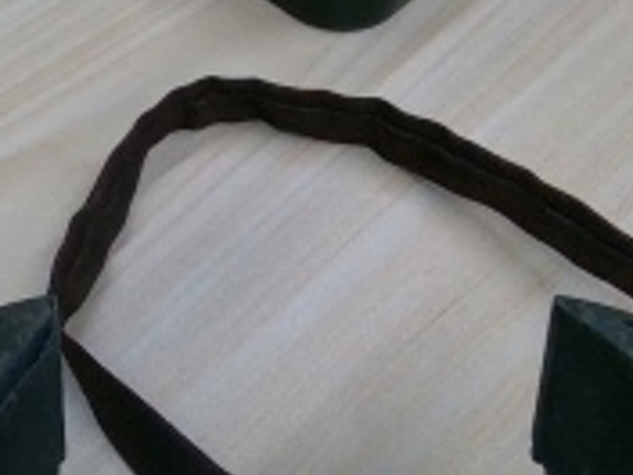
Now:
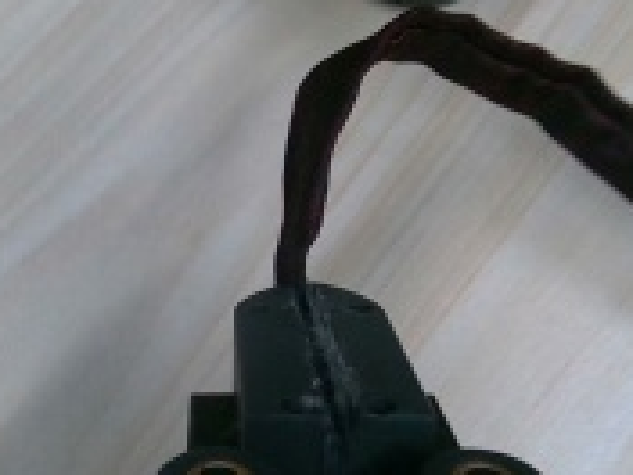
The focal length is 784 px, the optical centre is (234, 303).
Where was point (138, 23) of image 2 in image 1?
[99, 22]
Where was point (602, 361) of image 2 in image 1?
[479, 309]
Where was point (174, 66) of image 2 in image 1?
[123, 53]
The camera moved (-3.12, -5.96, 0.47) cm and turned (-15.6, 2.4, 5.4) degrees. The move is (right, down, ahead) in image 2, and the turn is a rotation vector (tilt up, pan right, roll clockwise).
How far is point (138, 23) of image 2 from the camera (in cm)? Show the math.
Same point in image 1: (99, 22)
Lens distortion: small
Without the rotation = (99, 22) rotated by (15.6, -2.4, -5.4) degrees = (0, -237)
Parallax in y = -237 - 23 = -260 px
Pixels from centre = -237 - 303 = -540 px
Depth = (focal length * move down - pixels from centre * move ahead) / parallax = (784 * (-5.96) - (-540) * 0.47) / (-260) = (-4672.64 - (-253.8)) / (-260) = -4418.84 / (-260) = 17.0 cm
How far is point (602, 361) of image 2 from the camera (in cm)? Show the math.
Same point in image 1: (479, 309)
Lens distortion: small
Without the rotation = (479, 309) rotated by (15.6, -2.4, -5.4) degrees = (441, 69)
Parallax in y = 69 - 361 = -292 px
Pixels from centre = 69 - 303 = -234 px
Depth = (focal length * move down - pixels from centre * move ahead) / parallax = (784 * (-5.96) - (-234) * 0.47) / (-292) = (-4672.64 - (-109.98)) / (-292) = -4562.66 / (-292) = 15.6 cm
